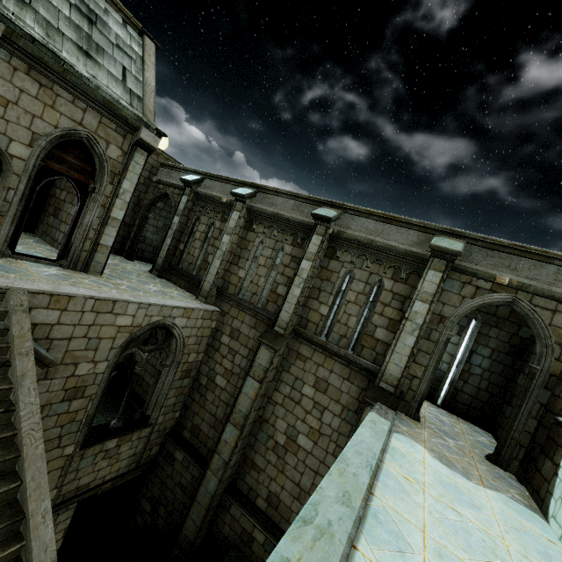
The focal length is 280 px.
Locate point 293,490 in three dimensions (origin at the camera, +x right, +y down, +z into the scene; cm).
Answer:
(40, 657, 882)

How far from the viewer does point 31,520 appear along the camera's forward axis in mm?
4043

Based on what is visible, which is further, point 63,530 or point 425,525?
point 63,530

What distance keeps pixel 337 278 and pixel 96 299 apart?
22.7ft

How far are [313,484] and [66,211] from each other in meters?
12.6

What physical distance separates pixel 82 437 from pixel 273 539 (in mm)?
6433

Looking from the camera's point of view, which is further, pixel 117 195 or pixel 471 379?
pixel 471 379

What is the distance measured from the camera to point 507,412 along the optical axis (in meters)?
8.62

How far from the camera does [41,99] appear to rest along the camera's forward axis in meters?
6.61

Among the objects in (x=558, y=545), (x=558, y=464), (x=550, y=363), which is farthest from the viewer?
(x=550, y=363)

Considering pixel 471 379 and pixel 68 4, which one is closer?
pixel 68 4

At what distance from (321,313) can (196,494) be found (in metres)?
7.38

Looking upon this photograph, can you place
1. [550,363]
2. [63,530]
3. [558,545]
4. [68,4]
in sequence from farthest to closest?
1. [63,530]
2. [68,4]
3. [550,363]
4. [558,545]

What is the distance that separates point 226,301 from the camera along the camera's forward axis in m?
11.2

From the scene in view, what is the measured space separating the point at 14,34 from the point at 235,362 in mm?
10144

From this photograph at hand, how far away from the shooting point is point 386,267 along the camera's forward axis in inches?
341

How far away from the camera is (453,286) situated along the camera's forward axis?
762cm

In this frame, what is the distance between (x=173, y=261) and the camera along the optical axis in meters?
13.0

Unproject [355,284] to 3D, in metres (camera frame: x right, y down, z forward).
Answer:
(2.39, 0.10, 9.05)

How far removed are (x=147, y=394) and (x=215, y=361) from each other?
158 inches

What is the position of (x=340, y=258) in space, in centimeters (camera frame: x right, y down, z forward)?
(199, -75, 941)

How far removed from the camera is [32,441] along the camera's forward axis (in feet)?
14.9

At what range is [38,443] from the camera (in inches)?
180
